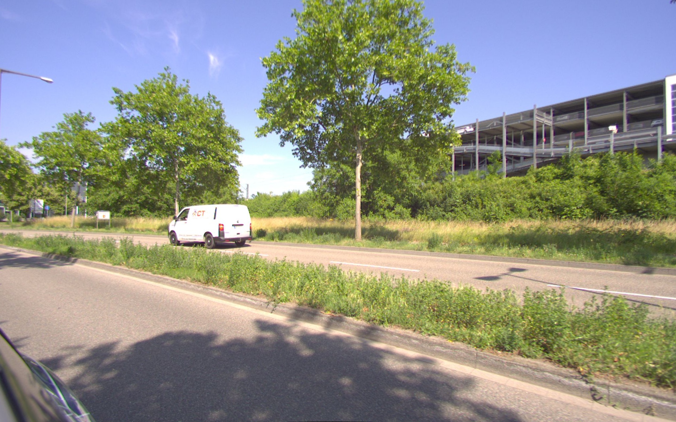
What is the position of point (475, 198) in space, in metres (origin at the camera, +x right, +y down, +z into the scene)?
(14.66, -1.07, 35.96)

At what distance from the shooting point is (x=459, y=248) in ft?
40.8

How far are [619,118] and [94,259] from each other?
247 feet

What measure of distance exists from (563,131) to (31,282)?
81278 mm

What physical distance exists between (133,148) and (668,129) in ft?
219

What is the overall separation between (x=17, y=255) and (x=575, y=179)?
36.3 m

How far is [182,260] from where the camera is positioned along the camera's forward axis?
835 centimetres

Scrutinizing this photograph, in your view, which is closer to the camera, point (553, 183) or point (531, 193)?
point (553, 183)

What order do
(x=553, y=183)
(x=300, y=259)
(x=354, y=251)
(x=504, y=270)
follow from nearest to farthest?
(x=504, y=270), (x=300, y=259), (x=354, y=251), (x=553, y=183)

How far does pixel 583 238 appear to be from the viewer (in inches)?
606

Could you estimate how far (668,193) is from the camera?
912 inches

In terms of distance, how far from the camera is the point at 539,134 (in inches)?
2753

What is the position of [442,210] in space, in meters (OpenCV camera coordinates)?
(11.66, 0.11, 37.36)

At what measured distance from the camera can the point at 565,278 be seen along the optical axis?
25.8 feet

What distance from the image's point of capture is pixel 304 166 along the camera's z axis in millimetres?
19510

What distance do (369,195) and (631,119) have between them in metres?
53.8

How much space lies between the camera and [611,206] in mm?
23550

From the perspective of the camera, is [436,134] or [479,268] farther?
[436,134]

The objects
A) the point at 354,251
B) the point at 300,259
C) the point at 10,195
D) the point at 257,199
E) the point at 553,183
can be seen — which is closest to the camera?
the point at 300,259

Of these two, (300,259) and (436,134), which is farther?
(436,134)

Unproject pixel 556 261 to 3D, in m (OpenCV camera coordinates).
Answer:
(6.19, 1.41, 9.75)

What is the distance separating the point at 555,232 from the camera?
16.2 meters

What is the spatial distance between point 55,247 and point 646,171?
1449 inches
